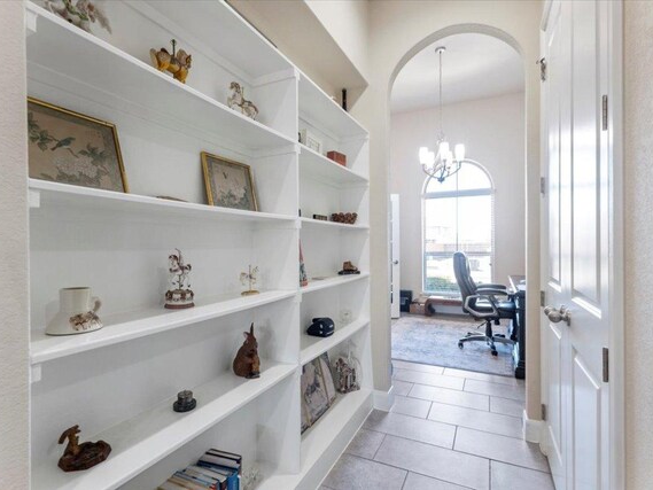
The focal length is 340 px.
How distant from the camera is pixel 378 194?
2.72 meters

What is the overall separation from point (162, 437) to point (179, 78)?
1197 millimetres

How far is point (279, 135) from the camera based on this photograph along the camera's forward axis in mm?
1551

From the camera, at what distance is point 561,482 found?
1.62 metres

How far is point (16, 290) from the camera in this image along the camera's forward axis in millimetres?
638

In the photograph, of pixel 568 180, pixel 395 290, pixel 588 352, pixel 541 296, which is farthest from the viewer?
pixel 395 290

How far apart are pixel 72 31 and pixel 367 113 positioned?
2259 millimetres

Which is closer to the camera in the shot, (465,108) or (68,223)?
(68,223)

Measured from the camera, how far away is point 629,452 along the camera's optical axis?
873 mm

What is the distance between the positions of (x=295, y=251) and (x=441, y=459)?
1.56m

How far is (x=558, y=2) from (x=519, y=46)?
2.46 feet

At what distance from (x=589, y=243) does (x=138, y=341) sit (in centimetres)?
157

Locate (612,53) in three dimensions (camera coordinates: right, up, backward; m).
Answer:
(0.75, 0.50, -0.93)

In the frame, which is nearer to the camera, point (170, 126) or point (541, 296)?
point (170, 126)

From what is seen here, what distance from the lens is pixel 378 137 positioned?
272 cm

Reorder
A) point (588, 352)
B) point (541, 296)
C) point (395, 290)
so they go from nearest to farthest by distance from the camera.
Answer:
point (588, 352) → point (541, 296) → point (395, 290)

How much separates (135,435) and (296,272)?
898mm

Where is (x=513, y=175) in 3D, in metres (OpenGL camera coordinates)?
(2.90, 1.09, -5.41)

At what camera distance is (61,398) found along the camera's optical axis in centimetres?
94

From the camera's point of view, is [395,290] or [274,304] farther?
[395,290]

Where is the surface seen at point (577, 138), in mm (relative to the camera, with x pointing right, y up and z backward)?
(936, 398, -1311)

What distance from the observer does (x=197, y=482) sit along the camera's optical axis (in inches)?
48.2

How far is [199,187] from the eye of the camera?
4.66 ft
